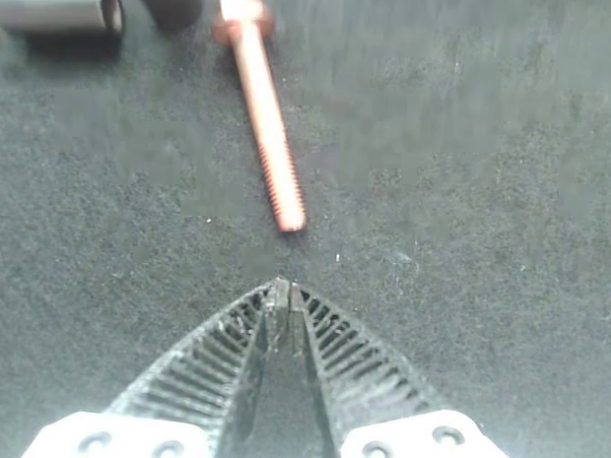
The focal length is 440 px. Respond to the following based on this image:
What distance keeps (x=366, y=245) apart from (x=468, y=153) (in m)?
0.044

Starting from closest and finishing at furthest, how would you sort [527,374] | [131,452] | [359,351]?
[131,452]
[359,351]
[527,374]

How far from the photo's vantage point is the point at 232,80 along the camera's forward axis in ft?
0.469

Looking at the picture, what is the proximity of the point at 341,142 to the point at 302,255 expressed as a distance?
0.124 ft

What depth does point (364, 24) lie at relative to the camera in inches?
5.67

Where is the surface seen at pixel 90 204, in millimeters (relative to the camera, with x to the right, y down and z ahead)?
(-66, -8, 140)

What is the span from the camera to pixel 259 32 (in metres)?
0.141

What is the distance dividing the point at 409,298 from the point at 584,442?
6.6 cm

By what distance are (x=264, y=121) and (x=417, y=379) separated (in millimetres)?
85

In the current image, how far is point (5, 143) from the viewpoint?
142 millimetres

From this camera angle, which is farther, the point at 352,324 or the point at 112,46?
the point at 112,46

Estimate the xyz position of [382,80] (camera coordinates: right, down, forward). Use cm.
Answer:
(2.5, -4.8, 14.2)

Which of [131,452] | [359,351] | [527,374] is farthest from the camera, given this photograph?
[527,374]

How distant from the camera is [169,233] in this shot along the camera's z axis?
0.453 feet

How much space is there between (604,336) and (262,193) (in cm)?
11.2

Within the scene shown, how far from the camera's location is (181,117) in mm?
142

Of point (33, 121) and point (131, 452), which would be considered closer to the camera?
point (131, 452)

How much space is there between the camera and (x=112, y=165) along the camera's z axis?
14.1 centimetres

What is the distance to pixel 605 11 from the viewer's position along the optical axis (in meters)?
0.143

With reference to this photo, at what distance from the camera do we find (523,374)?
0.429 feet

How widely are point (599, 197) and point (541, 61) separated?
1.85 inches

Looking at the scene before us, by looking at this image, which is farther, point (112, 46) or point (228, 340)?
point (112, 46)

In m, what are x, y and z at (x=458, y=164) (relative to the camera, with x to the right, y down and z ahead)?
(0.048, -0.020, 0.139)
